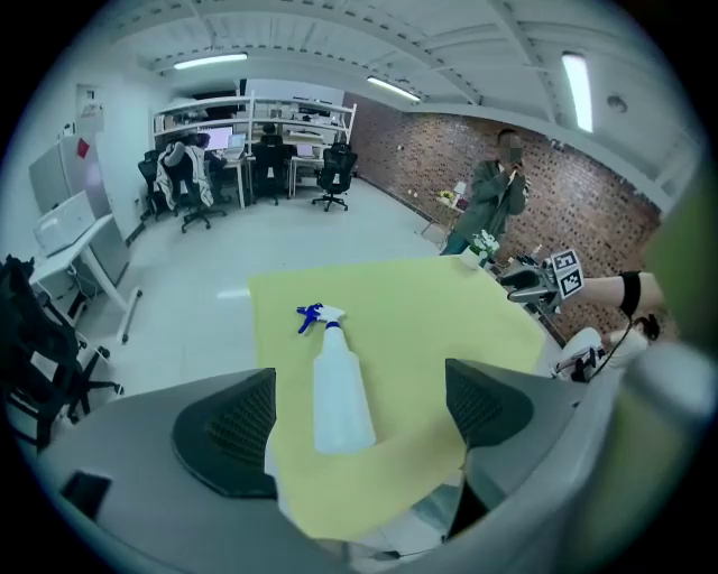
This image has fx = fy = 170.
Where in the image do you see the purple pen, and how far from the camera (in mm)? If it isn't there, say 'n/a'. n/a
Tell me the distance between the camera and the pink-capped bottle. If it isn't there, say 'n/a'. n/a
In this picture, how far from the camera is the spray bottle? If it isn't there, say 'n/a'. 209 millimeters.
